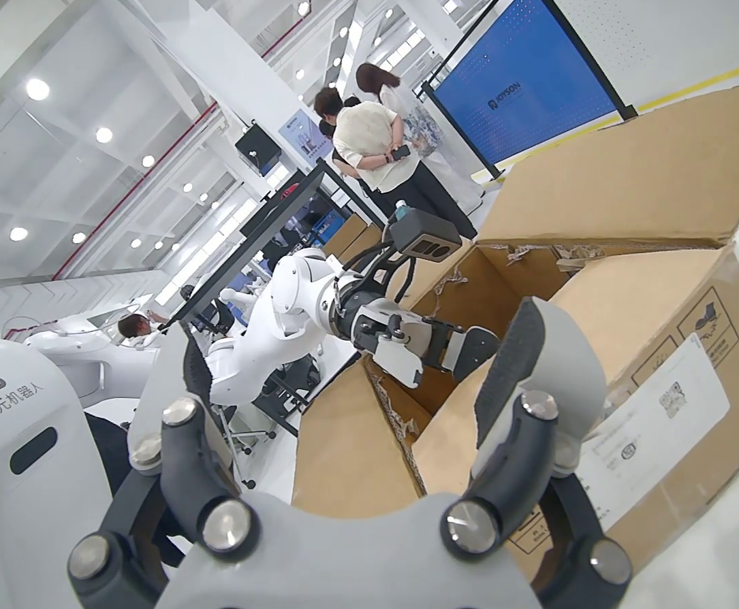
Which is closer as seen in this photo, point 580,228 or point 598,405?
point 598,405

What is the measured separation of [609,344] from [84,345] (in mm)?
641

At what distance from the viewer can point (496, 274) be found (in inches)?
18.77

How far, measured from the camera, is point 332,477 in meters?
0.300

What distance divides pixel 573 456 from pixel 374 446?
0.772ft

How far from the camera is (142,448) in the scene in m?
0.074

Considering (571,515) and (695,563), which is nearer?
(571,515)

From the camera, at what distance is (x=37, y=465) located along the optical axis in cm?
32.5

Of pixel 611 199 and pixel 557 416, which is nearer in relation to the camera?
pixel 557 416

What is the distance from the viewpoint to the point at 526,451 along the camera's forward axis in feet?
0.214

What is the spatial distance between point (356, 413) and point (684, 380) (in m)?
0.268

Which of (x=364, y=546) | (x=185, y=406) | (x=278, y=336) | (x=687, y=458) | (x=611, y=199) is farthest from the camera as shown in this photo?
(x=278, y=336)

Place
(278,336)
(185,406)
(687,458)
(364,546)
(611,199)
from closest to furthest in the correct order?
(364,546) → (185,406) → (687,458) → (611,199) → (278,336)

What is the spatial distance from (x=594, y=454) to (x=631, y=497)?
0.050 metres

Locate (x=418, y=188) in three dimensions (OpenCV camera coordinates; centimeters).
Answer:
(35.5, -80.3, 228.6)

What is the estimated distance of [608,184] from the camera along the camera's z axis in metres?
0.273

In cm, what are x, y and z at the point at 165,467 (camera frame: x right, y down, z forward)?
(-4.0, 3.3, 6.7)

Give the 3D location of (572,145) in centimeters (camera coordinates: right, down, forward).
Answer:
(22.4, -17.2, 34.2)

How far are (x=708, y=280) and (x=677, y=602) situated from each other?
210 millimetres

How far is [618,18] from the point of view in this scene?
1538mm

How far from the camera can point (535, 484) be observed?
62mm

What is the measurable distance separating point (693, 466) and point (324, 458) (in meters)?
0.287

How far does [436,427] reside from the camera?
0.871 feet
